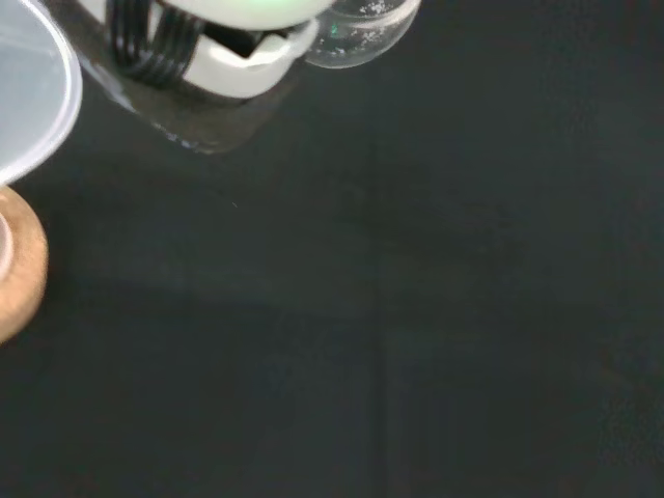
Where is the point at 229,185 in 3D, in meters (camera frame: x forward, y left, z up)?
(0.388, 0.064, 0.040)

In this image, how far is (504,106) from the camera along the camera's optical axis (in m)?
0.532

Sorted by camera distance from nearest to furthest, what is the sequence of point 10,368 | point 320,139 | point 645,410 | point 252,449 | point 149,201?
1. point 10,368
2. point 252,449
3. point 149,201
4. point 320,139
5. point 645,410

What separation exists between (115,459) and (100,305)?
3.02 inches

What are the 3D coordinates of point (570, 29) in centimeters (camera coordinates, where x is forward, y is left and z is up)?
(61.8, -22.7, 21.3)

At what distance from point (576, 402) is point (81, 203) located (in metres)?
0.347

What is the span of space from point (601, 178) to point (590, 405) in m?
0.206

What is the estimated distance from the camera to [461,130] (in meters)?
0.498

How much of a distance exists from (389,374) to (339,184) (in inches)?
5.11

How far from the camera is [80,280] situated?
0.328m

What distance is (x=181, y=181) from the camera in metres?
0.374

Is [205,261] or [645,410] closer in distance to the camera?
[205,261]

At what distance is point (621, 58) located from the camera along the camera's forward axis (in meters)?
0.641

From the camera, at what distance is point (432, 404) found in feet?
1.292

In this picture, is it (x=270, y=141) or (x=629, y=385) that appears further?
(x=629, y=385)

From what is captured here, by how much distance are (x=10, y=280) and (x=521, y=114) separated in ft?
1.359

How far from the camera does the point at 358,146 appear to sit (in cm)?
44.5

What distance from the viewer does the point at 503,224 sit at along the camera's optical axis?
480 millimetres

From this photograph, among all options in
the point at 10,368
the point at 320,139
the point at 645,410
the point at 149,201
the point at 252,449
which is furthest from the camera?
the point at 645,410

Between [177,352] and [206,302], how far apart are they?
3.2 cm

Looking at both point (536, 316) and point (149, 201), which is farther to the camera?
point (536, 316)

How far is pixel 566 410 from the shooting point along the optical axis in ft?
1.441

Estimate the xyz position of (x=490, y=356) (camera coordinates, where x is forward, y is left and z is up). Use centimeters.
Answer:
(42.8, -10.4, -7.2)
